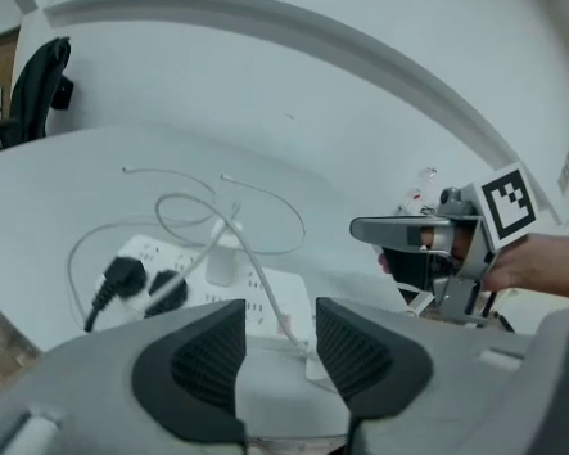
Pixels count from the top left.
Let me know the depth of the strip at (256, 298).
(a) 11.1 centimeters
(b) 21.1 centimeters
b
Estimate how far from the lens pixel (400, 64) is.
(a) 110.9 centimeters
(b) 71.2 centimeters
b
How much distance separates the camera from pixel (305, 202)?
(a) 129.9 centimeters
(b) 193.0 centimeters
(c) 87.4 centimeters
(d) 58.8 centimeters
d
Depth reading at pixel (293, 151)?
(a) 102.0 centimeters
(b) 51.3 centimeters
(c) 25.8 centimeters
a
Is pixel (301, 205) or is pixel (321, 226) the farther one from the camera?
(a) pixel (301, 205)
(b) pixel (321, 226)
a
Pixel (159, 73) or pixel (213, 266): which one is nearer the camera?
(a) pixel (159, 73)
(b) pixel (213, 266)
b
